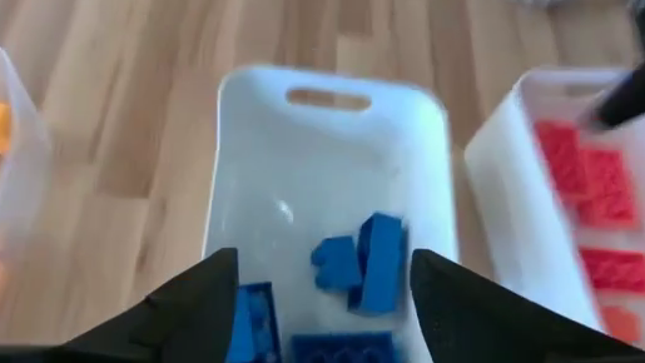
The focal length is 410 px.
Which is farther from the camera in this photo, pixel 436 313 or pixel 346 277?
pixel 346 277

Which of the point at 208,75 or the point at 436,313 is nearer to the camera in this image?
the point at 436,313

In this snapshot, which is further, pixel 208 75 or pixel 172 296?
pixel 208 75

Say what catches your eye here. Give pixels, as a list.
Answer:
- clear tub (330, 84)

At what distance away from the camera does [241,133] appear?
276mm

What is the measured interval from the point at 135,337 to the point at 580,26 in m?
0.508

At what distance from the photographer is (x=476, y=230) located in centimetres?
32.2

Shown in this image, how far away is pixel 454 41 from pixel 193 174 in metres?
0.270

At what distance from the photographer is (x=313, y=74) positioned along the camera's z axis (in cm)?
25.1

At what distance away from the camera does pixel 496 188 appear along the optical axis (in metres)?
0.302

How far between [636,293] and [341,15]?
0.330 metres

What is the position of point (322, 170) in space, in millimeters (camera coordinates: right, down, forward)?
(-1, -8, 312)

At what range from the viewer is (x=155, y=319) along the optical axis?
0.206 feet

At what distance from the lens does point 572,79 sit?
29.3 centimetres

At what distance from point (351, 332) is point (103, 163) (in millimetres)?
211

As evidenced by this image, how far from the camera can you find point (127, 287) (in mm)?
255

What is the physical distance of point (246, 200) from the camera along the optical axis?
294 millimetres

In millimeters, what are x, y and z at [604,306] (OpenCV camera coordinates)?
(209, 93, 310)
